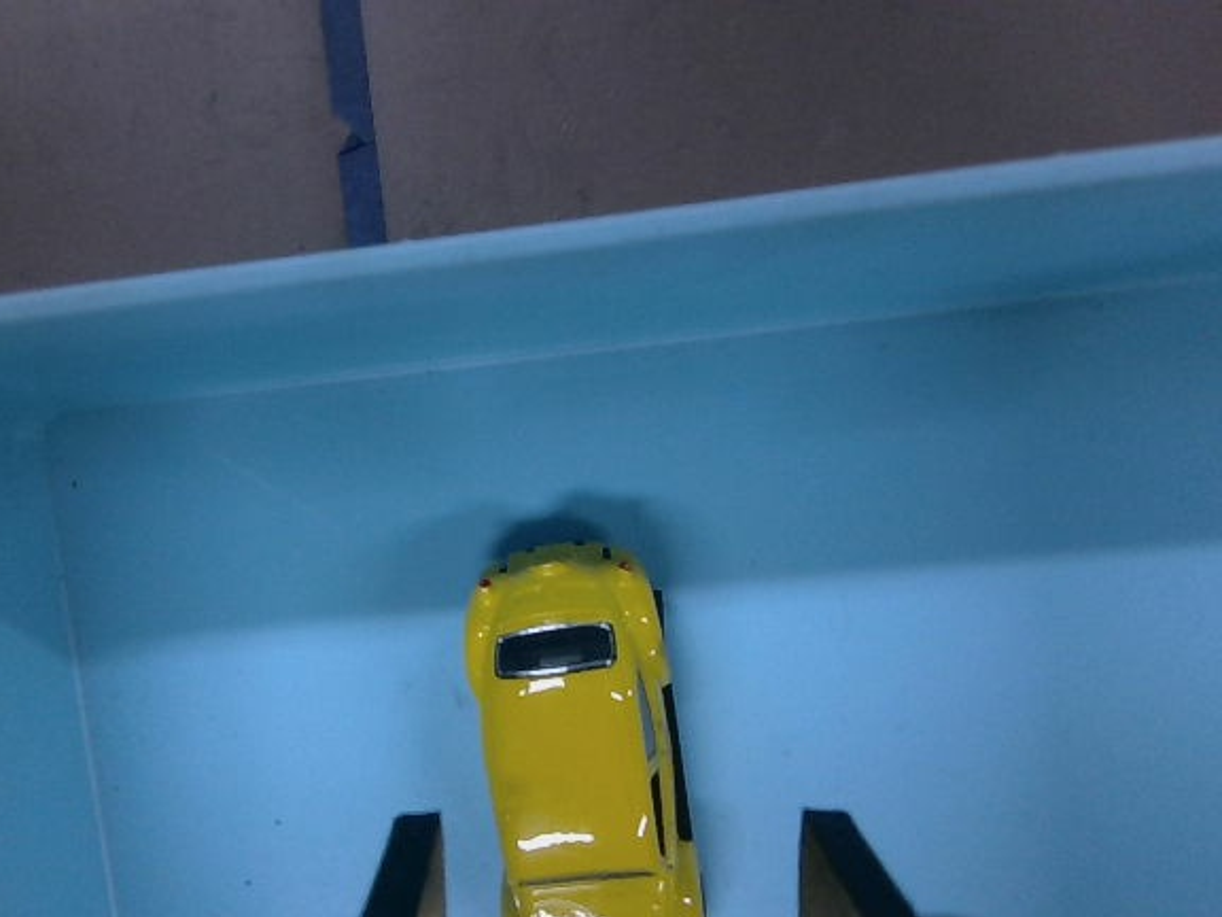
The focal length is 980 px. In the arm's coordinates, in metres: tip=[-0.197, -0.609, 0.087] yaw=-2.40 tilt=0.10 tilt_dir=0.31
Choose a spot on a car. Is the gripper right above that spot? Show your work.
Car: pixel (569, 669)
Going straight down, the gripper lands at: (627, 772)
Offset right in the image ≈ -0.012 m
Offset up in the image ≈ 0.021 m
Image right, in the arm's axes = (cos(yaw), sin(yaw)) = (cos(-2.40), sin(-2.40)) = (-0.737, -0.675)
Image up, in the arm's axes = (-sin(yaw), cos(yaw)) = (0.675, -0.737)
Move = offset right × image right + offset up × image up = -0.012 × (-0.737, -0.675) + 0.021 × (0.675, -0.737) = (0.023, -0.007) m
Target = tip + move = (-0.197, -0.609) + (0.023, -0.007) = (-0.174, -0.616) m
Distance to move = √(0.023² + (-0.007)²) = 0.024 m
Lined up (within 0.02 m)? 0.024 ≥ 0.02, so no
